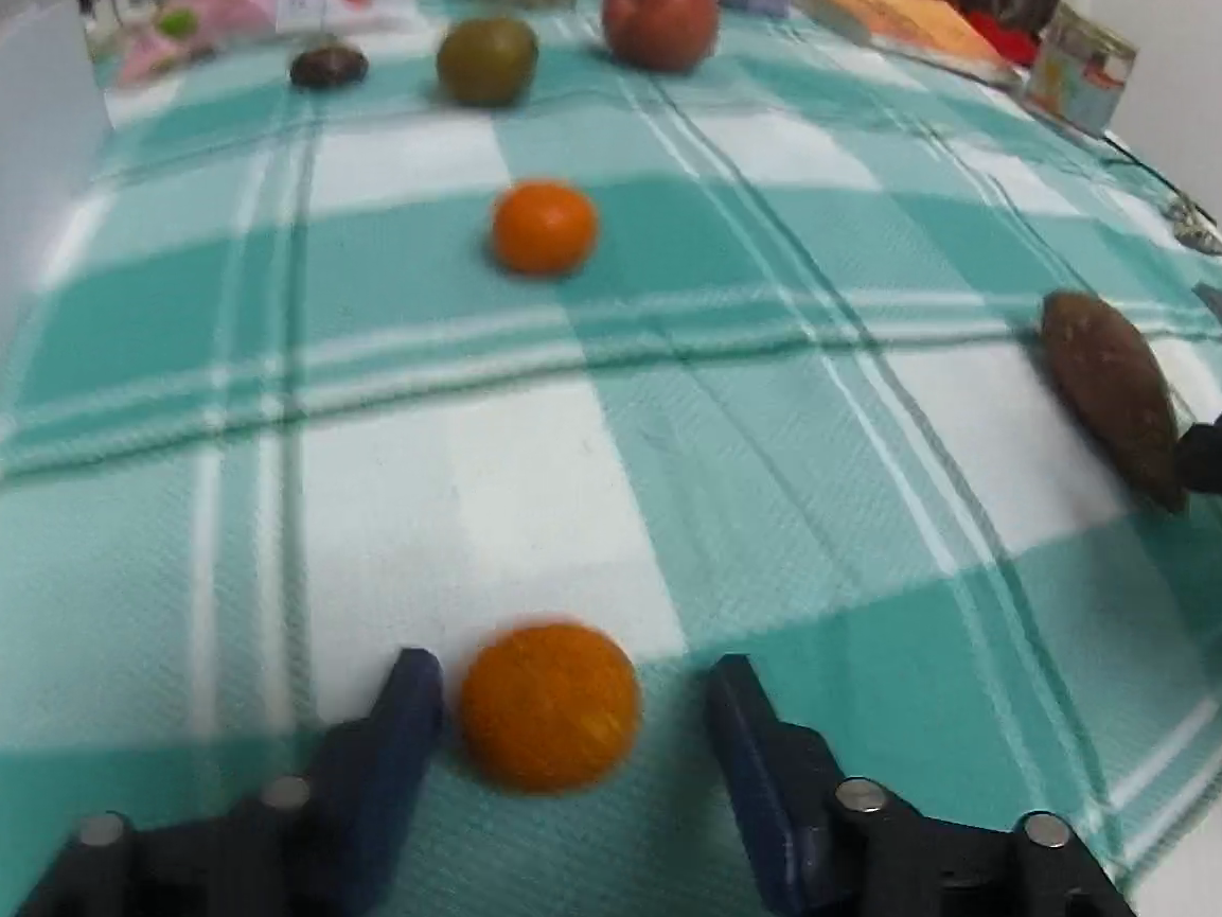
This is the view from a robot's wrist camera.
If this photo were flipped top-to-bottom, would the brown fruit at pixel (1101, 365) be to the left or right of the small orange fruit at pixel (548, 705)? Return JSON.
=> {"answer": "right"}
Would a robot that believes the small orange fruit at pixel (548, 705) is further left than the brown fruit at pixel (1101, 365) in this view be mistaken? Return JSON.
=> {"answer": "no"}
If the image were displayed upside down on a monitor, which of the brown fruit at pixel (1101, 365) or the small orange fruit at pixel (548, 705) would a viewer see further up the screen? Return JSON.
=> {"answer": "the small orange fruit"}
